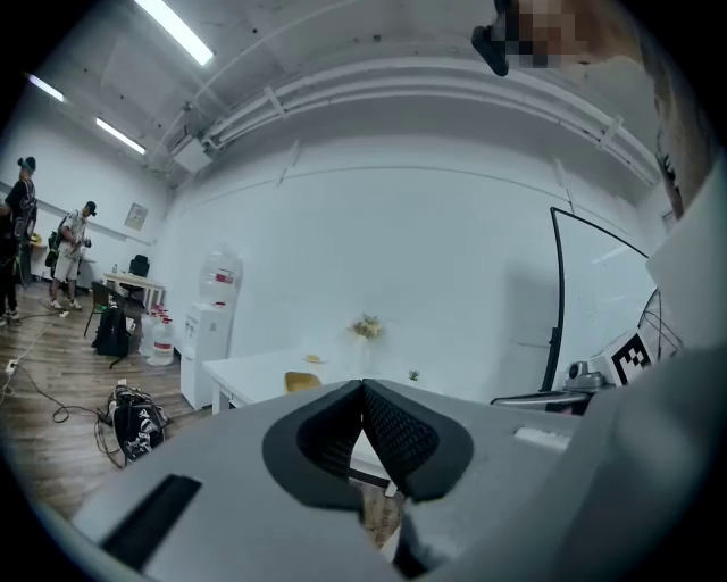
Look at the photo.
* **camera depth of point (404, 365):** 88.0 centimeters
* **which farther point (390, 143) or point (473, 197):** Point (390, 143)
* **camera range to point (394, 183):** 109.2 centimeters
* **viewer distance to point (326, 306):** 105.6 centimeters
